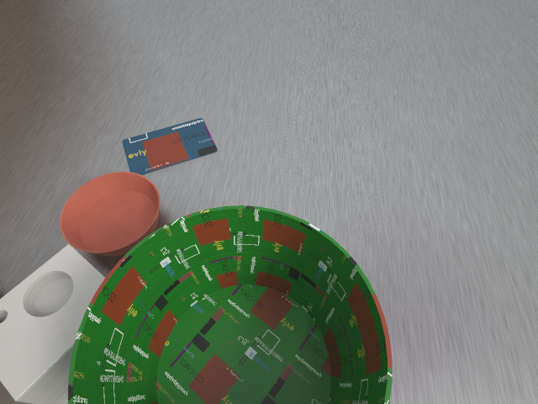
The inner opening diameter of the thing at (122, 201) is 7.5 cm.
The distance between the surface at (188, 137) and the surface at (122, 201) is 9.6 cm.
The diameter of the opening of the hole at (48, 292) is 2.9 cm.
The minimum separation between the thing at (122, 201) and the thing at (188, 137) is 1.9 cm.
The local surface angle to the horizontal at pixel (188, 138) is 0 deg.
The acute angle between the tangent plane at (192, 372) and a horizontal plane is 0 deg.
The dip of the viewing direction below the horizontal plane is 55 deg.
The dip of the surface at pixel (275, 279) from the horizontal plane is 79 deg.
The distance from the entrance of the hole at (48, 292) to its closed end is 1.2 cm.
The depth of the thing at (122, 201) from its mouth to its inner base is 1.7 cm.
